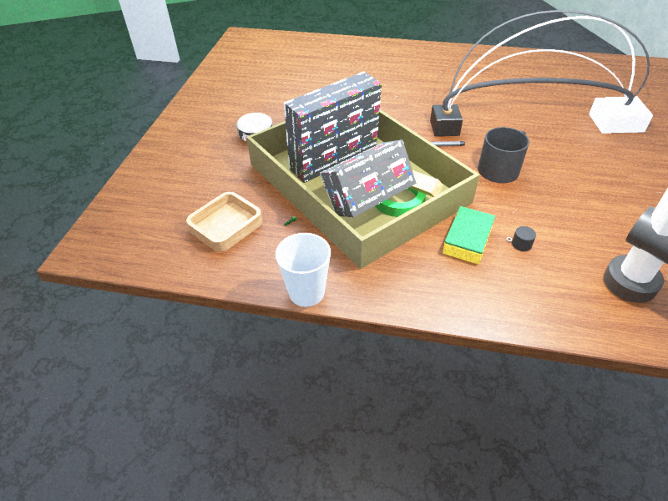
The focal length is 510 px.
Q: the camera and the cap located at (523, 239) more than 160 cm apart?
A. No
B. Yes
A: A
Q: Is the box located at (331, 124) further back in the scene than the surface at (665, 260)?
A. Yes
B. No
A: A
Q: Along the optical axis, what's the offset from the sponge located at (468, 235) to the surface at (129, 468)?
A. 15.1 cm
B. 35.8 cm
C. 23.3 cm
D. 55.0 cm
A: D
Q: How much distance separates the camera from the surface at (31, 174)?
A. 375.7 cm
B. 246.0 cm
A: B
